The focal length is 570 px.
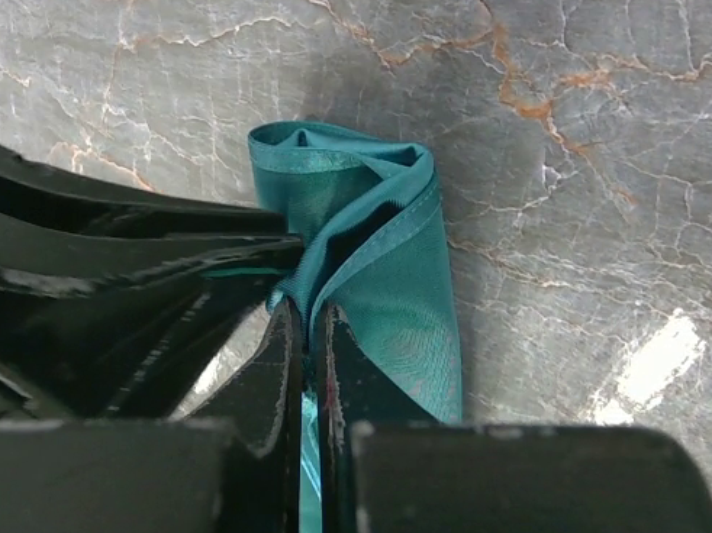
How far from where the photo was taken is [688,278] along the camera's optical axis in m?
0.163

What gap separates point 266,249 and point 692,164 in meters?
0.117

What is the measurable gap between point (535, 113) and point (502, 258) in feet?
0.157

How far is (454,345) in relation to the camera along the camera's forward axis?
0.649 feet

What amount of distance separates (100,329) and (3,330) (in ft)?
0.078

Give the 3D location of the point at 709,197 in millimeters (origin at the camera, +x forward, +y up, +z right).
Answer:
(154, 18, 93)

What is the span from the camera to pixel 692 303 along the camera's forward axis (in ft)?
0.542

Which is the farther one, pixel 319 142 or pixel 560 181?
pixel 319 142

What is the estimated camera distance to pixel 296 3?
0.642 ft

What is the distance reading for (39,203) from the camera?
0.128 meters

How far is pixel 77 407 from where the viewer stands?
125 mm

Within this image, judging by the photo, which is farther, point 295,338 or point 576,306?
point 576,306

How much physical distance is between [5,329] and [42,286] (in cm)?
1.0

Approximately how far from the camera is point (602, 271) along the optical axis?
0.175 meters

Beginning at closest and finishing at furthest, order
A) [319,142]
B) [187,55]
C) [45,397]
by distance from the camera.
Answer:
[45,397] → [319,142] → [187,55]

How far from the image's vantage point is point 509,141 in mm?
175

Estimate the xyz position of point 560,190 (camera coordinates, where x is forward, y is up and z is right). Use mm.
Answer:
(173, 23, 61)

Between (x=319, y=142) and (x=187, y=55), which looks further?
(x=187, y=55)

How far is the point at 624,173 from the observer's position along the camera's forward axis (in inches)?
6.38

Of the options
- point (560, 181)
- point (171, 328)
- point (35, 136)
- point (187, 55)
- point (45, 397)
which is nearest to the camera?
point (45, 397)

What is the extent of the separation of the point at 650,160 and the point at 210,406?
0.135m

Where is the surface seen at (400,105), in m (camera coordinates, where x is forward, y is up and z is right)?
(0.189, 0.054, 0.015)

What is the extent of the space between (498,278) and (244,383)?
0.395 ft
